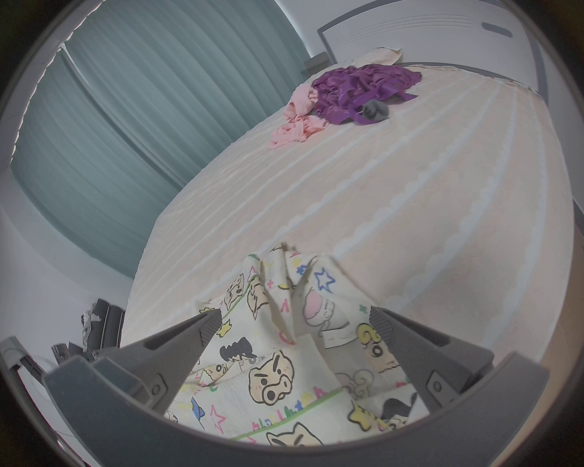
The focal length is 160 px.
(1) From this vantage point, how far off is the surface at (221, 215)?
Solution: Somewhere near 36.1 cm.
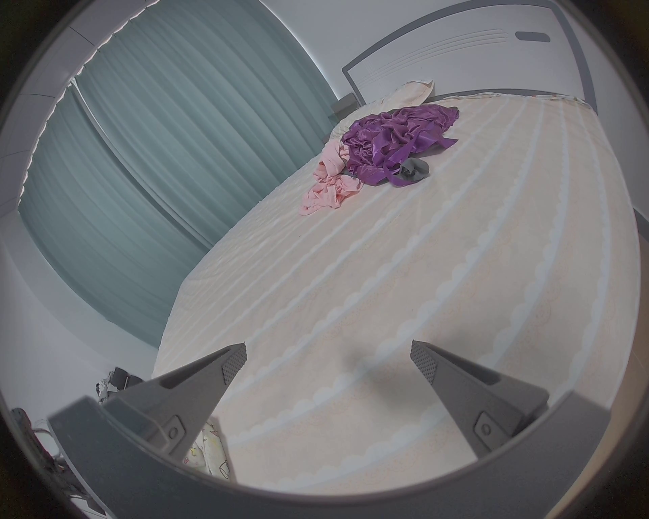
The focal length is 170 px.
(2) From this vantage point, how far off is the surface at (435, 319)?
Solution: Somewhere near 15.1 cm.
